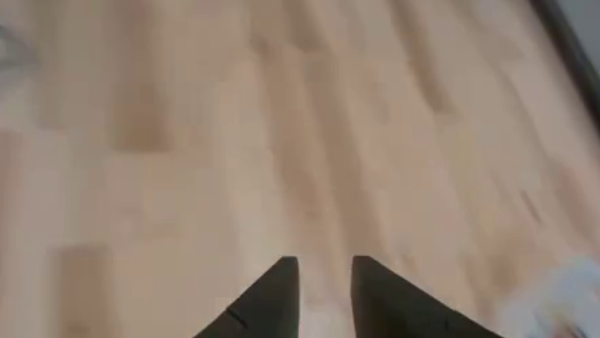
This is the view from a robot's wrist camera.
Q: What's the camera's distance to pixel 487,259?
A: 401 mm
Q: closest to cam between pixel 328,190 and pixel 581,194?
A: Pixel 328,190
Q: Estimate depth: pixel 448,37.
A: 533 mm
Q: Camera distance of pixel 393,59?
A: 489 mm
Q: If you stretched a string from pixel 328,190 straight to pixel 393,59, how long would it be?
A: 186 mm
Q: Check: pixel 23,249 nearer than 190 mm to camera? Reply YES or NO.
A: NO
Q: Along the viewing direction, how far away is pixel 420,80?
A: 485 mm
Q: What is the Euclidean distance between pixel 581,194 and pixel 23,249?
A: 522 mm
